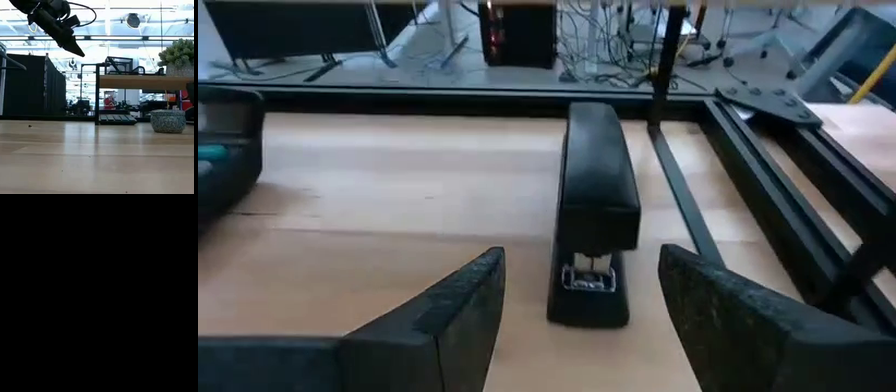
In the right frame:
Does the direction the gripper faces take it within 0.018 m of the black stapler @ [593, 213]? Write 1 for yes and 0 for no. 1
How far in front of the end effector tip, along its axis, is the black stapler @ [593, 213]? 3.4 cm
